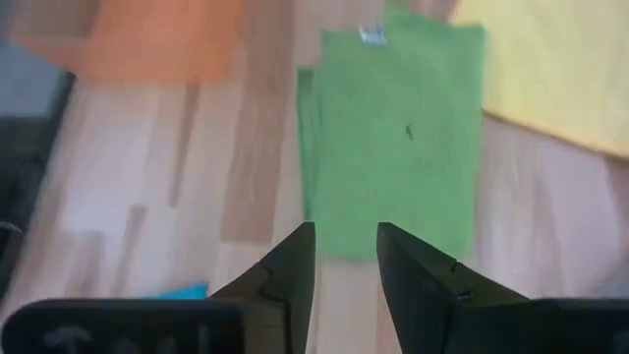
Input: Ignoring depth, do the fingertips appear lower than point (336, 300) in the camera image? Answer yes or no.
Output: No
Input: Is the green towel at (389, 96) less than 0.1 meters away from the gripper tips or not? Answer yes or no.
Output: No
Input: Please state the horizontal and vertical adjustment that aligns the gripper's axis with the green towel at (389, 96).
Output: 0.056 meters to the right, then 0.024 meters up
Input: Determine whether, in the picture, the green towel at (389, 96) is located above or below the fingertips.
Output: Above
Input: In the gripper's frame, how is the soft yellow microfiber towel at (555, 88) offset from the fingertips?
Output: 0.193 meters to the right, then 0.033 meters up, then 0.182 meters forward
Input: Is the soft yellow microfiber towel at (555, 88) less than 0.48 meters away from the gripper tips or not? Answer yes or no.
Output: Yes
